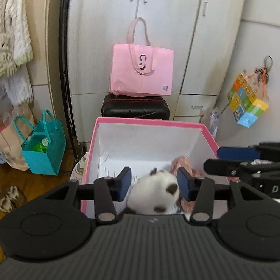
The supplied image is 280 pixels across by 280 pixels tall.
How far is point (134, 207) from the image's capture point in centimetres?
23.1

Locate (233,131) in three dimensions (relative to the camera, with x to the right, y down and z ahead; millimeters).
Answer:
(640, -53, 973)

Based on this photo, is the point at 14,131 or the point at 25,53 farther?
the point at 14,131

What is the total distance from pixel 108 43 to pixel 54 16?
0.45 m

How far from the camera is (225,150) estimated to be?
196 millimetres

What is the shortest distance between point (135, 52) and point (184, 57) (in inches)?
12.80

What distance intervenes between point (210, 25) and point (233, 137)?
76.5 centimetres

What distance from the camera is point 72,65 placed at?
0.75 m

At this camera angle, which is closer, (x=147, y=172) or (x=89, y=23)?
(x=147, y=172)

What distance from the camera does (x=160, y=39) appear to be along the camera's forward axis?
29.69 inches

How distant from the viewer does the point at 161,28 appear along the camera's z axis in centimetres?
71.5

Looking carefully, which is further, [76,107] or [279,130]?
[76,107]

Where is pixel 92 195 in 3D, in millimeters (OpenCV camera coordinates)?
(-30, 34, 93)

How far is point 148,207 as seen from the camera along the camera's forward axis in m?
0.22

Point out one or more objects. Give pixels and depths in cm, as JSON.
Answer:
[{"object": "white plush toy", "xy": [153, 191], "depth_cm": 22.2}, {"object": "teal bag", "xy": [42, 148], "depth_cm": 79.0}, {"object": "open pink box", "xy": [150, 124], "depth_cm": 28.4}, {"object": "black suitcase", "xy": [135, 107], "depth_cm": 79.3}, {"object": "pink tote bag", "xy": [141, 70], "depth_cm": 74.9}]

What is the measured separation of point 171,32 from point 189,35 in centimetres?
11.9

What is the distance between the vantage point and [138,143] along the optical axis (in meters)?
0.31

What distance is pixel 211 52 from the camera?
85.2 cm
